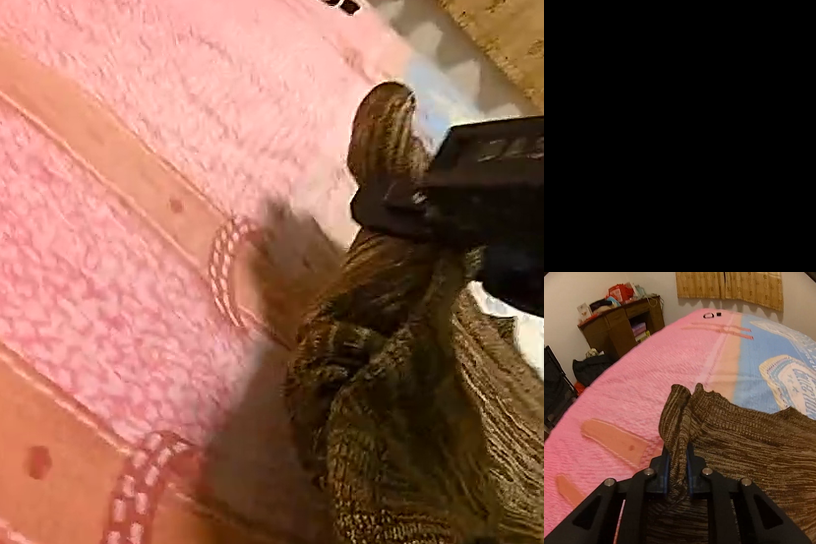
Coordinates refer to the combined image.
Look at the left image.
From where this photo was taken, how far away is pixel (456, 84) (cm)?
196.7cm.
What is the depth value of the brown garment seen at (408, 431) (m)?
0.123m.
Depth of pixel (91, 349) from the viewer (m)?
0.145m.
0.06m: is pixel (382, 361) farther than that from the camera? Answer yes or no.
Yes.
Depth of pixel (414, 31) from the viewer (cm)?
190.9cm.
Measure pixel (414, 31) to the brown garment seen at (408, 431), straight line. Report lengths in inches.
79.7in.
